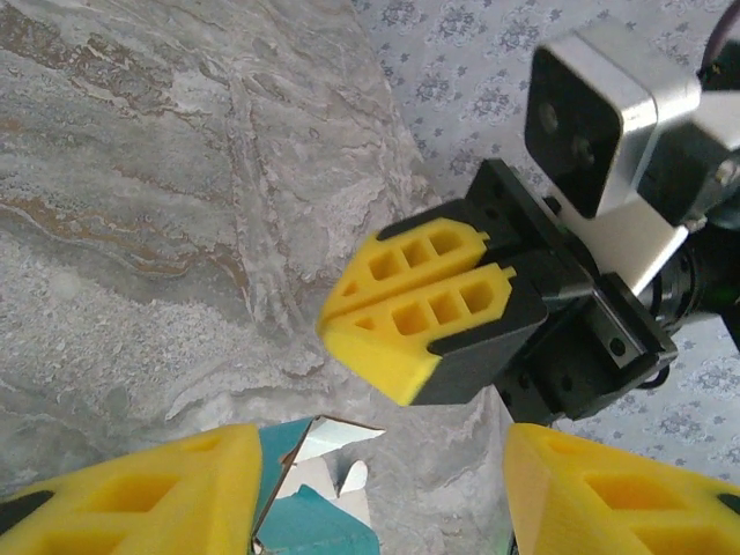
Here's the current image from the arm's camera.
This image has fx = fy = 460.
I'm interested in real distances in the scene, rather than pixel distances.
distance between pixel column 156, row 145 and pixel column 82, row 176: 5.2 cm
more remote of pixel column 82, row 176 and pixel column 456, row 268: Pixel column 82, row 176
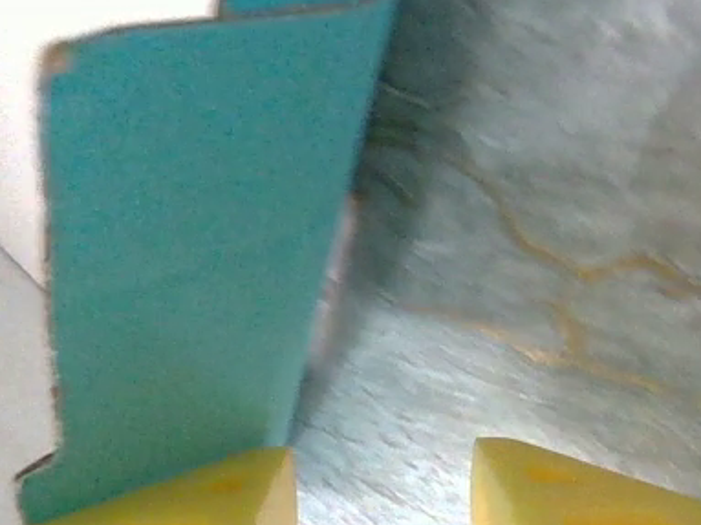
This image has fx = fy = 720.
distance between pixel column 533, row 103 and pixel column 500, row 10: 1.1 cm
more remote of pixel column 399, row 388 and pixel column 500, row 10: Pixel column 399, row 388
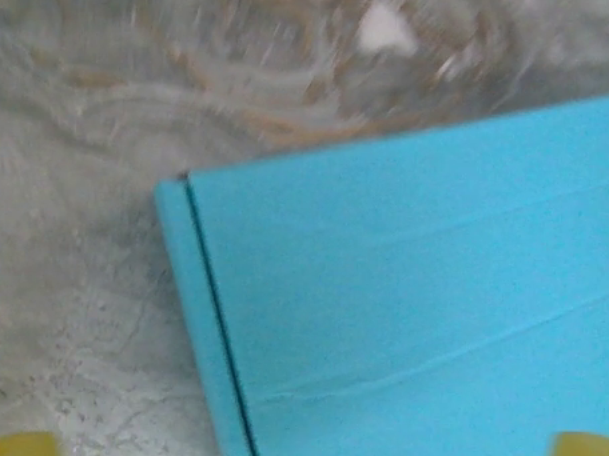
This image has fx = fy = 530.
distance between pixel column 506, row 246 and pixel column 255, row 110: 8.4 cm
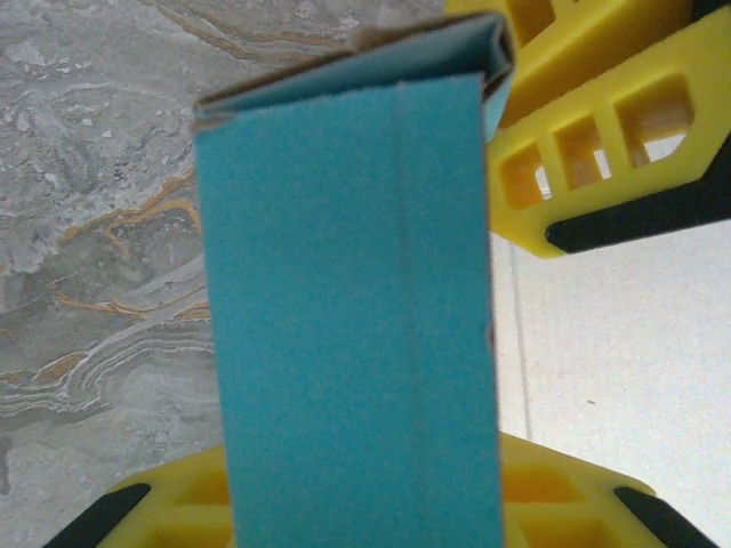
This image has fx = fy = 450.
distance between pixel column 641, row 210 and pixel column 177, row 327: 13.7 cm
